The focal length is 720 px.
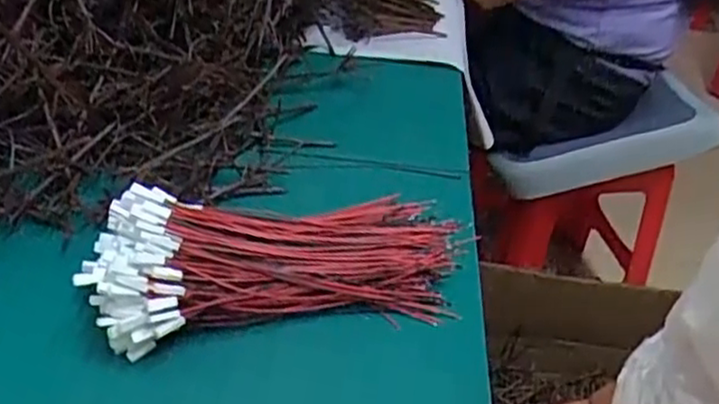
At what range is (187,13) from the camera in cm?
61.4

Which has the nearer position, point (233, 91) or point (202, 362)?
point (202, 362)

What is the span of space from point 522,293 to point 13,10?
33.81 inches

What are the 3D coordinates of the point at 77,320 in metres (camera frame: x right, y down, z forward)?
(-0.197, 0.083, 0.505)

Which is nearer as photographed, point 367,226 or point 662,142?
point 367,226

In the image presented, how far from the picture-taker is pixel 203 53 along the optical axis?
0.628 meters

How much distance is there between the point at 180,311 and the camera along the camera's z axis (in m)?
0.458

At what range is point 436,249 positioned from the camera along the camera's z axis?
21.54 inches

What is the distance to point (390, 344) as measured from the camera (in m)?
0.525

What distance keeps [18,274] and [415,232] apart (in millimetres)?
293

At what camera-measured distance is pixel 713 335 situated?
0.908 ft

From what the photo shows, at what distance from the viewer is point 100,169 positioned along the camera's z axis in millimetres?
586

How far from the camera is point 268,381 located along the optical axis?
520 mm

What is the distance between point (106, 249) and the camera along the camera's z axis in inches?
19.74

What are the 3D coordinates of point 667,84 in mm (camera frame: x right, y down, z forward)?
(559, -213, 1310)

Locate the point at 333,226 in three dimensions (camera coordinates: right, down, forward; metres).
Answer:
(-0.020, 0.019, 0.553)

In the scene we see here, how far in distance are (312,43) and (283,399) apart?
0.415 metres

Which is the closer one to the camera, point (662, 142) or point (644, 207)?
point (662, 142)

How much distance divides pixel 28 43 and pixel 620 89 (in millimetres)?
968

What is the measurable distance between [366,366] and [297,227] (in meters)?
0.114

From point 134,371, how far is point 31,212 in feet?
0.523

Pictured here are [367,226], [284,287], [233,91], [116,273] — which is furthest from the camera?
[233,91]

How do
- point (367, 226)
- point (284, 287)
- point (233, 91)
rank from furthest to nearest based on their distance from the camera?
point (233, 91), point (367, 226), point (284, 287)
